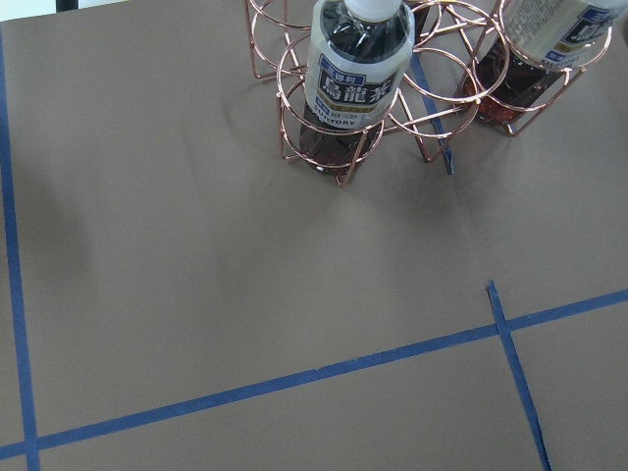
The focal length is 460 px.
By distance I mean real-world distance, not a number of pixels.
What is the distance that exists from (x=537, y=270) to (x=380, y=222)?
14.8 cm

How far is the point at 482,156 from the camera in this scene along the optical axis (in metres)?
0.436

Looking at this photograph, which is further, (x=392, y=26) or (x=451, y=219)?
(x=451, y=219)

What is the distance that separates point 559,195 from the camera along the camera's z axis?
0.430m

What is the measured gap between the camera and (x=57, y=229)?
401mm

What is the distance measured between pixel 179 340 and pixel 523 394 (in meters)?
0.294

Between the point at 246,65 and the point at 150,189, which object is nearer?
the point at 150,189

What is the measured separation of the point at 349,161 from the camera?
0.387 meters

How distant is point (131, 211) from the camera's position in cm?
40.8

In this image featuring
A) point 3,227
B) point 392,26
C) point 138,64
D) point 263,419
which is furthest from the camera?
point 138,64

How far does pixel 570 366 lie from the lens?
393mm

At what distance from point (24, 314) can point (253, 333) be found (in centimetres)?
19.4

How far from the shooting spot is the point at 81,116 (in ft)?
1.402

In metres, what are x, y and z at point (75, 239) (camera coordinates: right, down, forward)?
(-0.210, 0.002, 0.400)

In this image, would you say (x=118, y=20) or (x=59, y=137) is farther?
(x=118, y=20)

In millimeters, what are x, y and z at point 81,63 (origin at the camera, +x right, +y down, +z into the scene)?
(-225, -169, 440)

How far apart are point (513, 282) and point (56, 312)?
39.7 cm

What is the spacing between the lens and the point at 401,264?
1.337 feet

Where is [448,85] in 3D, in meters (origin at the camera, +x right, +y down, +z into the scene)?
(0.133, -0.151, 0.453)

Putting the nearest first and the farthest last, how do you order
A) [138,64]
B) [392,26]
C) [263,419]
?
[392,26]
[263,419]
[138,64]

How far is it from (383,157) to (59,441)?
365mm

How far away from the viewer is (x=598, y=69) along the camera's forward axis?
465 mm

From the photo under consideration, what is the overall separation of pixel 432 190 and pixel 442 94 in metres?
0.102
